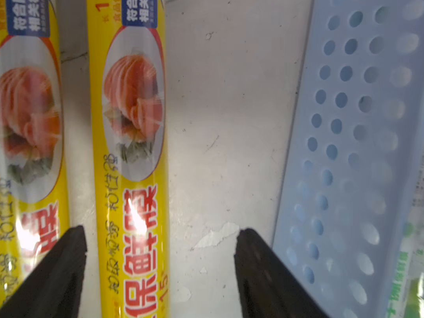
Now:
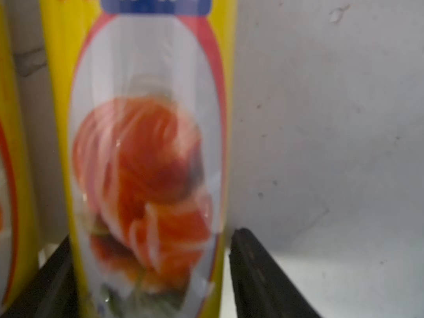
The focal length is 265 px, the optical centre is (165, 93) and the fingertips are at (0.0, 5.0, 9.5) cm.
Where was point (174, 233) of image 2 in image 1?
[148, 113]
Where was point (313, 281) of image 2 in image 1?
[217, 182]
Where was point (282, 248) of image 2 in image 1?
[198, 161]
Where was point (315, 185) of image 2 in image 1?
[209, 122]
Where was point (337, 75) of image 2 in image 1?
[211, 63]
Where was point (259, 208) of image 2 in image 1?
[184, 138]
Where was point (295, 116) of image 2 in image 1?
[195, 84]
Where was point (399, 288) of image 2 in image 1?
[259, 180]
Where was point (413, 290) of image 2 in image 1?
[266, 180]
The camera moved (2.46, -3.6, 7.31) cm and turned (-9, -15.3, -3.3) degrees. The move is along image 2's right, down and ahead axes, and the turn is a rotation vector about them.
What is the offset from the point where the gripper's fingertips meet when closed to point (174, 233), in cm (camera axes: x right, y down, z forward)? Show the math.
Same point in image 1: (148, 113)
Lens distortion: small
Corrected for the turn = (148, 113) rotated by (9, 15.3, 3.3) degrees = (220, 72)
Disparity in y = 72 − 233 = -161 px
Pixels from centre = 72 − 93 = -21 px
Depth = (focal length × move down − pixels from centre × move ahead) ÷ disparity = (265 × (-3.6) − (-21) × 7.31) ÷ (-161) = (-954 − (-153.51)) ÷ (-161) = -800.49 ÷ (-161) = 5.0 cm
Right of the camera = (x − centre x) × depth ÷ focal length = (174 − 165) × 5.0 ÷ 265 = 0.2 cm
Down from the camera = (y − centre y) × depth ÷ focal length = (233 − 93) × 5.0 ÷ 265 = 2.6 cm
Offset = (right, down, depth) − fingertips = (0.2, 2.6, 5.0) − (0.0, 5.0, 9.5) = (0.2, -2.4, -4.5) cm
Between the fingers? no
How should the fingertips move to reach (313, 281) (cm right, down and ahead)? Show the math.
Same point in image 1: (217, 182)
Lens distortion: small
Corrected for the turn = (217, 182) rotated by (9, 15.3, 3.3) degrees = (288, 148)
Disparity in y = 148 − 281 = -133 px
Pixels from centre = 148 − 93 = 55 px
Depth = (focal length × move down − pixels from centre × move ahead) ÷ disparity = (265 × (-3.6) − 55 × 7.31) ÷ (-133) = (-954 − 402.05) ÷ (-133) = -1356.05 ÷ (-133) = 10.2 cm
Right of the camera ≈ 5.7 cm
Down from the camera ≈ 6.8 cm
Offset = (right, down, depth) − fingertips = (5.7, 6.8, 10.2) − (0.0, 5.0, 9.5) = (5.7, 1.8, 0.7) cm
Between the fingers? no
